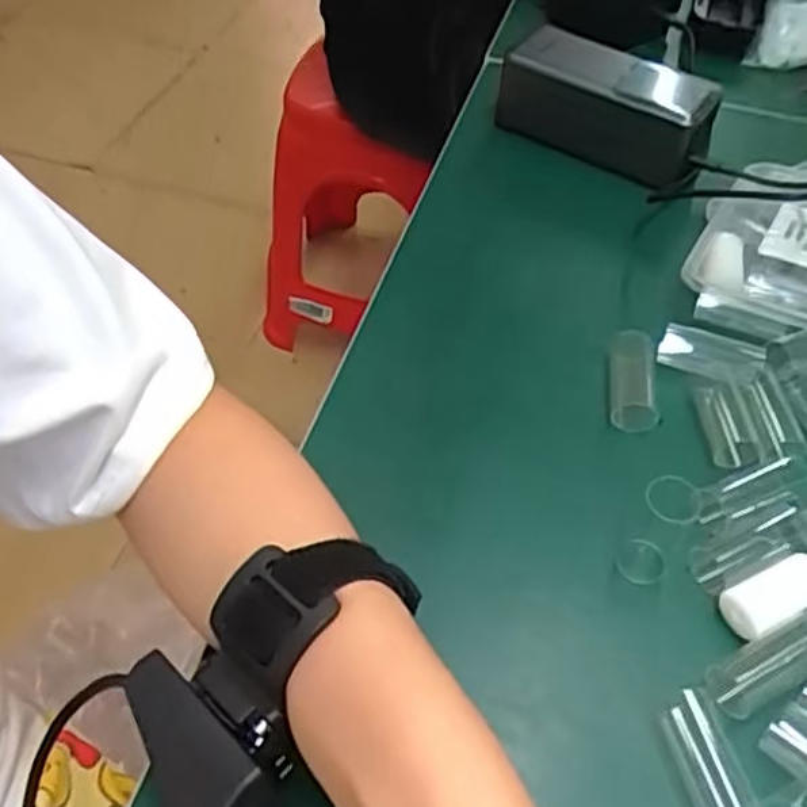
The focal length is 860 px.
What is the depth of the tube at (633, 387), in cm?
42.0
